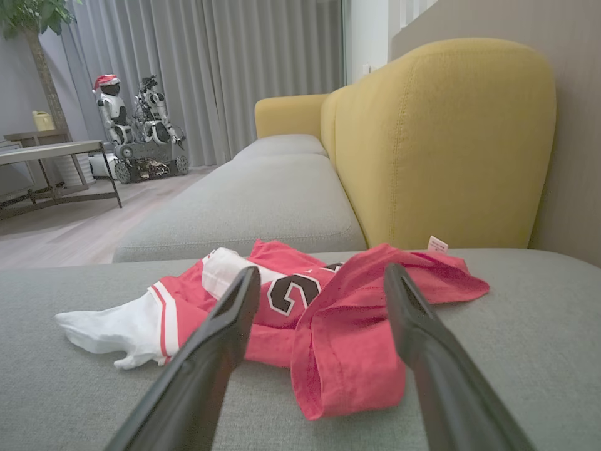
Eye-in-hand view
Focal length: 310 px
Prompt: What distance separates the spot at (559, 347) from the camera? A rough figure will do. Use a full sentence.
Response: The spot at (559, 347) sits 24 cm from the camera.

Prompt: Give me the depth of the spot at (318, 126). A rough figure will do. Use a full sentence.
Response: The spot at (318, 126) has a depth from the camera of 278 cm.

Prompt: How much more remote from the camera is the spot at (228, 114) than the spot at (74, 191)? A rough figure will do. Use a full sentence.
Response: Seen from the camera, the spot at (228, 114) lies further off than the spot at (74, 191) by about 77 cm.

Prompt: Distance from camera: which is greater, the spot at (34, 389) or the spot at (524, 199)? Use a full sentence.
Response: Between the spot at (34, 389) and the spot at (524, 199), the greater distance from the camera belongs to the spot at (524, 199).

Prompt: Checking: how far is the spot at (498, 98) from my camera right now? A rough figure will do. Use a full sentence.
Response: The distance from the camera to the spot at (498, 98) is 49 cm.

